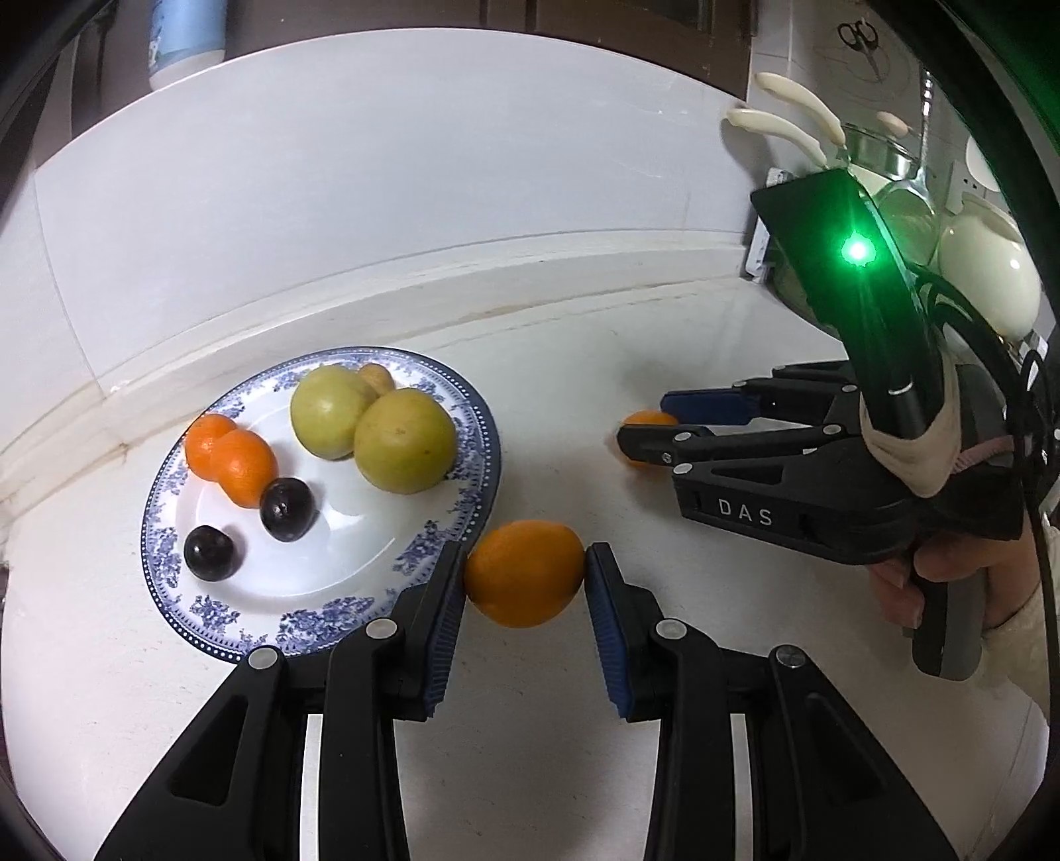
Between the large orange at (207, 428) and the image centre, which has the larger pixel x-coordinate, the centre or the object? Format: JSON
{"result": "the centre"}
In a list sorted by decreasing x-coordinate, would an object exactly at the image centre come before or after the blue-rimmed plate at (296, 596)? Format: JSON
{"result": "before"}
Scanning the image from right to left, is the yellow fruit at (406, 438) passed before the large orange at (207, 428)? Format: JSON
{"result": "yes"}
